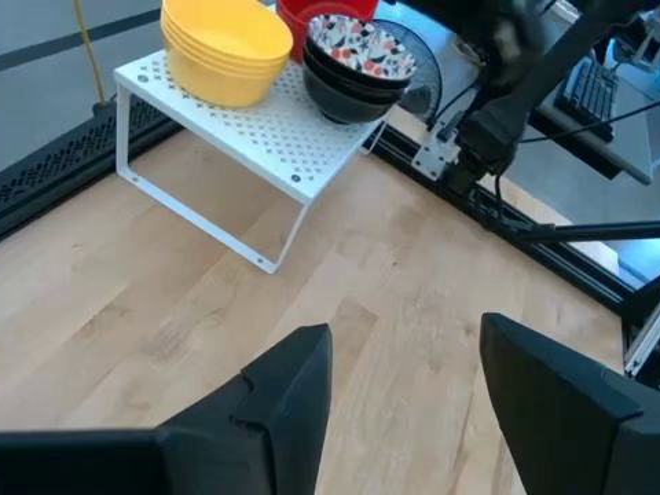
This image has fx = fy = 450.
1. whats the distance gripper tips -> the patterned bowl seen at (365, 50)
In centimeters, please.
Approximately 41.5 centimeters.
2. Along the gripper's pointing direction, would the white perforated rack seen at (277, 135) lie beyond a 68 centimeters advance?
No
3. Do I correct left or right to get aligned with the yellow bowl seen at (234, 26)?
For the yellow bowl seen at (234, 26), it's left.
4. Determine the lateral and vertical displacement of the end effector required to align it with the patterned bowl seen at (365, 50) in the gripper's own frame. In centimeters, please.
You'd move 0.8 centimeters left and 9.5 centimeters up.
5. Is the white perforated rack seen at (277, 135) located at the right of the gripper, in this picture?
No
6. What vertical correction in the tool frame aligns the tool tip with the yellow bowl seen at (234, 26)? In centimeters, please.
Move 11.2 centimeters up.
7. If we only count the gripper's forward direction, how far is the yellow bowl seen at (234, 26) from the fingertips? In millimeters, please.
362 millimeters.
